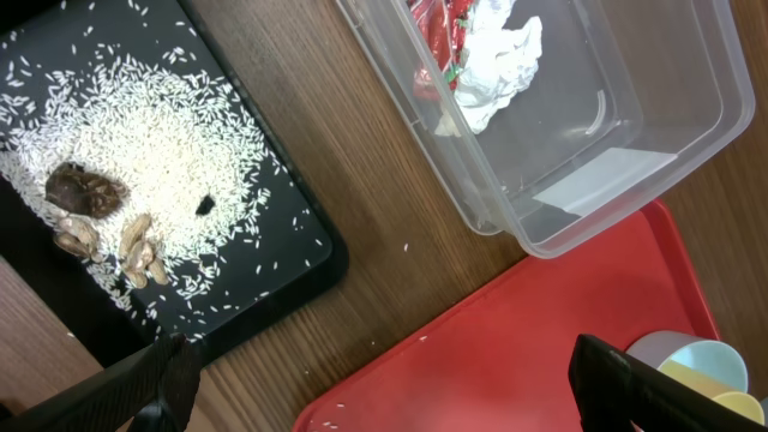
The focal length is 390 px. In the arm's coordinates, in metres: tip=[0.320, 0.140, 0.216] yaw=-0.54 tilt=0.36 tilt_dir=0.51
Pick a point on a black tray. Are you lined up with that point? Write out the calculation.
Black tray: pixel (113, 335)
Going straight down, the gripper lands at: (331, 219)
Offset right in the picture ~ -0.167 m
Offset up in the picture ~ -0.086 m
Picture right, in the arm's axes = (cos(yaw), sin(yaw)) = (cos(-0.54), sin(-0.54)) = (0.858, -0.514)
Picture up, in the arm's axes = (-sin(yaw), cos(yaw)) = (0.514, 0.858)
Move = offset right * picture right + offset up * picture up = -0.167 * (0.858, -0.514) + (-0.086) * (0.514, 0.858) = (-0.187, 0.012) m
Goal = tip + move = (0.320, 0.140) + (-0.187, 0.012) = (0.133, 0.152) m
Distance to move = sqrt((-0.187)**2 + 0.012**2) = 0.187 m
Lined up (within 0.02 m)? 0.187 >= 0.02, so no
